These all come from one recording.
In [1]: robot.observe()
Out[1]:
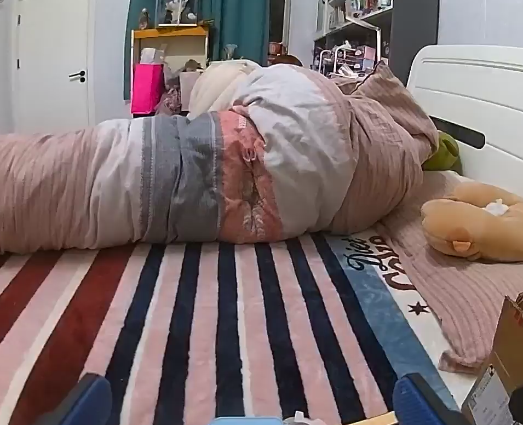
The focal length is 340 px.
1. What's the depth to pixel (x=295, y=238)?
Pixel (x=295, y=238) sits about 72.7cm away.
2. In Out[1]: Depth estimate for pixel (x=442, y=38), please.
129.0cm, roughly.
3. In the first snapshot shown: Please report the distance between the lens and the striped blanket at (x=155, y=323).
Somewhere near 44.2cm.
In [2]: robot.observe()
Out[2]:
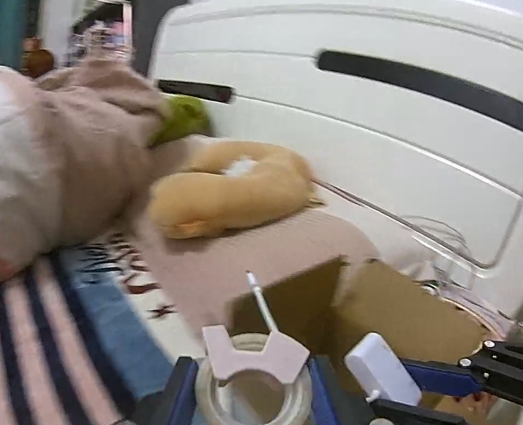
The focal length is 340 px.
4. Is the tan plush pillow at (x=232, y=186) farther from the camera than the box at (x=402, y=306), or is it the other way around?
It would be the tan plush pillow.
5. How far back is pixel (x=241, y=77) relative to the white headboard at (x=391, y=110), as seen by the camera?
About 30.5cm further away.
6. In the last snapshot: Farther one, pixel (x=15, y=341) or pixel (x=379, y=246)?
The farther one is pixel (x=379, y=246).
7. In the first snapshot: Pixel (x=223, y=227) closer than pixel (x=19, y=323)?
nope
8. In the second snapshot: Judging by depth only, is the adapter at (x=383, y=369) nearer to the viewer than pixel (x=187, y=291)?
yep
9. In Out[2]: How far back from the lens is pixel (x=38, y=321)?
41.2cm or so.
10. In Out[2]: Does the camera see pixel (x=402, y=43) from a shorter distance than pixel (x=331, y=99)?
yep
